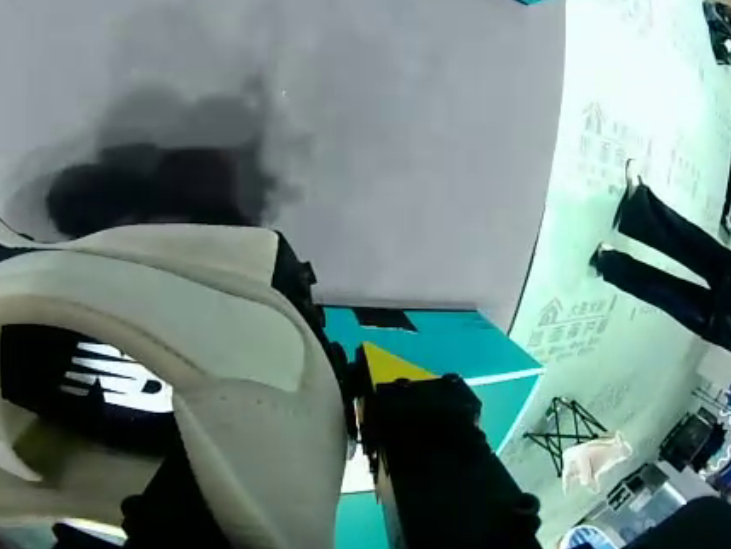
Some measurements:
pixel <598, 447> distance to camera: 1762 millimetres.
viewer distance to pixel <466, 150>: 371 millimetres.
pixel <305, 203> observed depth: 342 millimetres.
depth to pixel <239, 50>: 267 millimetres.
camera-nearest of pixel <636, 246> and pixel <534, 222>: Pixel <534, 222>.
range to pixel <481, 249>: 424 millimetres.
